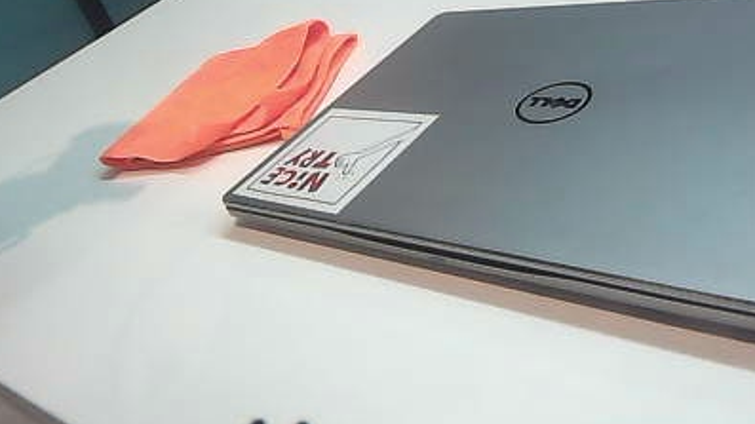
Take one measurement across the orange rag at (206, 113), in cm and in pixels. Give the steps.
Real size ~ 19.7 cm
Edges: (101, 154), (344, 60)
Apparent size = sqrt((344 - 101)**2 + (154 - 60)**2) = 261 px
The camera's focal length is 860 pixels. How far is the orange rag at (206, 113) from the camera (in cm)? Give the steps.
Depth = focal length * real size / apparent size = 860 * 19.7 / 261 = 64.9 cm
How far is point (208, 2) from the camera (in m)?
0.998
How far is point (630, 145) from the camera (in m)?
0.386
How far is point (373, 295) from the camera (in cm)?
39.4
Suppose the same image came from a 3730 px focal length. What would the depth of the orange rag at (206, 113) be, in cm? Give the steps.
Depth = focal length * real size / apparent size = 3730 * 19.7 / 261 = 281.5 cm
